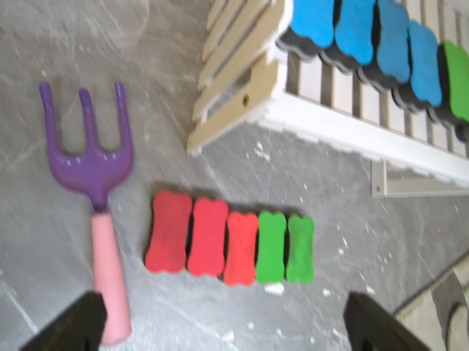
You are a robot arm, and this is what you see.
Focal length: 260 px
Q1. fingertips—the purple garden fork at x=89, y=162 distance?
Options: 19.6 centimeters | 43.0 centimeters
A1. 19.6 centimeters

